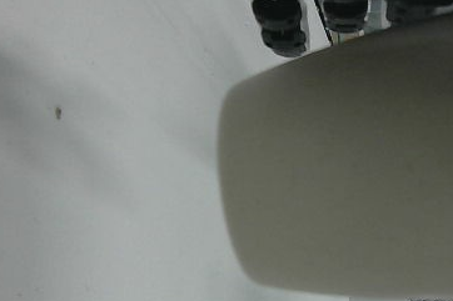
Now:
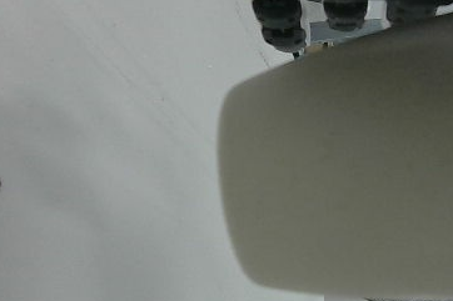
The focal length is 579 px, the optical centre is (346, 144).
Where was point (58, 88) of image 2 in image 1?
[111, 26]
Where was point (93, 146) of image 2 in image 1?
[142, 88]
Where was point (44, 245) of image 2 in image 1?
[99, 178]
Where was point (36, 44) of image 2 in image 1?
out of view
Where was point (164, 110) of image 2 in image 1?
[206, 61]
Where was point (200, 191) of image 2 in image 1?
hidden
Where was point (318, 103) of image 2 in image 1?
moved
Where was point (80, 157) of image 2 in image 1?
[131, 98]
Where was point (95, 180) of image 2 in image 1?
[144, 122]
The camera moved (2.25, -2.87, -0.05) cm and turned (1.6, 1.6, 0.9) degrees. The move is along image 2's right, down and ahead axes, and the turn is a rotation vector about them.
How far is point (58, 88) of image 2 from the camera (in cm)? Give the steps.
Same point in image 1: (111, 26)
Lens distortion: small
Without the rotation = (111, 26) rotated by (-1.6, -1.6, -0.9) degrees = (92, 45)
Shift in y = 45 − 88 = -43 px
Pixels from centre = 45 − 144 = -99 px
Depth = (focal length × move down − pixels from centre × move ahead) / shift = (579 × (-2.87) − (-99) × (-0.05)) / (-43) = (-1661.73 − 4.95) / (-43) = -1666.68 / (-43) = 38.8 cm
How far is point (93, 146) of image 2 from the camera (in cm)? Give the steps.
Same point in image 1: (142, 88)
Lens distortion: small
Without the rotation = (142, 88) rotated by (-1.6, -1.6, -0.9) degrees = (123, 107)
Shift in y = 107 − 146 = -39 px
Pixels from centre = 107 − 144 = -37 px
Depth = (focal length × move down − pixels from centre × move ahead) / shift = (579 × (-2.87) − (-37) × (-0.05)) / (-39) = (-1661.73 − 1.85) / (-39) = -1663.58 / (-39) = 42.7 cm
